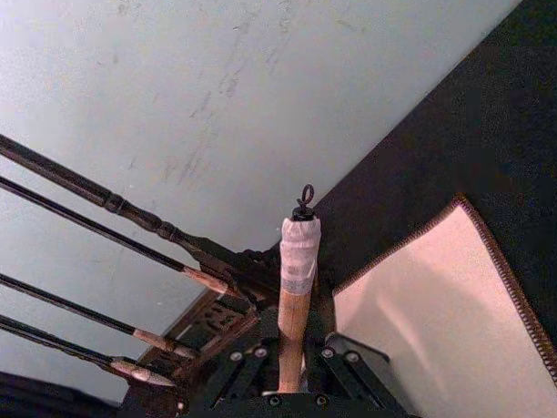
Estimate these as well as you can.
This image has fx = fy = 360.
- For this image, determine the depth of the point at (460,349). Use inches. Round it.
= 8
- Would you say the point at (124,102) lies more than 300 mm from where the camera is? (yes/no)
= yes
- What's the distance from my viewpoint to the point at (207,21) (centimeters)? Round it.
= 33
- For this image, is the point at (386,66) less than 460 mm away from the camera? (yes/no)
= yes
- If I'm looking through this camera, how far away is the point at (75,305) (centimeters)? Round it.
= 32
